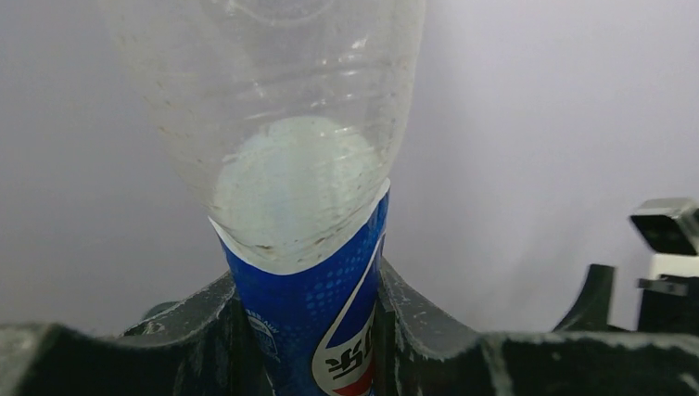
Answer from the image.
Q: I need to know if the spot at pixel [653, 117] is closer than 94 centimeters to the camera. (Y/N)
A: Y
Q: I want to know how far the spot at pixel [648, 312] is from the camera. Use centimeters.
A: 33 centimeters
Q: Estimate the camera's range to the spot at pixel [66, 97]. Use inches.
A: 21 inches
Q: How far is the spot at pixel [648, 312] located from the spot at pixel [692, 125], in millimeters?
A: 346 millimeters
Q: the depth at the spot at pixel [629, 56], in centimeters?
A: 55 centimeters
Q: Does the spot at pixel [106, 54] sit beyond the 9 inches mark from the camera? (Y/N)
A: Y
